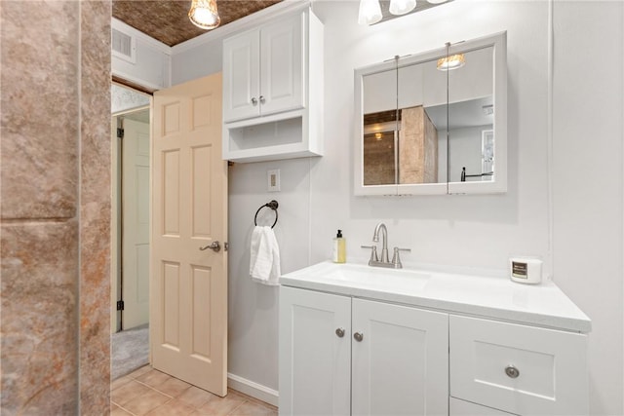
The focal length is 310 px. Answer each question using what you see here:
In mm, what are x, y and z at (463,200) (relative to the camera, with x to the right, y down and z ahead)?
(724, -37, 1501)

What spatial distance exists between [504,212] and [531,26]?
0.83 metres

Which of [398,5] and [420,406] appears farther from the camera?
[398,5]

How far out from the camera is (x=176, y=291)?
2.28m

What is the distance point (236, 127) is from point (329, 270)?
3.47 feet

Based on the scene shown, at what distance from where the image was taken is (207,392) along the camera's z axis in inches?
83.6

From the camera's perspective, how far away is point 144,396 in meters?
2.08

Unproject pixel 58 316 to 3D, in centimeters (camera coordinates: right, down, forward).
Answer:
(-23, 10, 29)

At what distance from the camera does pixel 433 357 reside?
109cm

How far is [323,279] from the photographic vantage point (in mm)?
1404

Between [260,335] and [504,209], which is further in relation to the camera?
[260,335]

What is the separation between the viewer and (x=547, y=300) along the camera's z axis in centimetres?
109

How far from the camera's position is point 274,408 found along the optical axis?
1.98 m

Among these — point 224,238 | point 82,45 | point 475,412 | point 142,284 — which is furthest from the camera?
point 142,284

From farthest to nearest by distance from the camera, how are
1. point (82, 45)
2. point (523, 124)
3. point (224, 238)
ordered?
point (224, 238)
point (523, 124)
point (82, 45)

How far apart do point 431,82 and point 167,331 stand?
7.86 feet

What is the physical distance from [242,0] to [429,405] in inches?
91.0

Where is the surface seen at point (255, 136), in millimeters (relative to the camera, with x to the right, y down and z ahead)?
(-376, -477, 2105)

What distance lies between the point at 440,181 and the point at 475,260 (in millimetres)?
403

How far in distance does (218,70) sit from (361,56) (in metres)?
1.12

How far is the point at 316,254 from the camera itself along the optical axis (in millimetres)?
1894

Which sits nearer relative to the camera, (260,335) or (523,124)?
(523,124)

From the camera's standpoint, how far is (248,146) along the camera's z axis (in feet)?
6.93
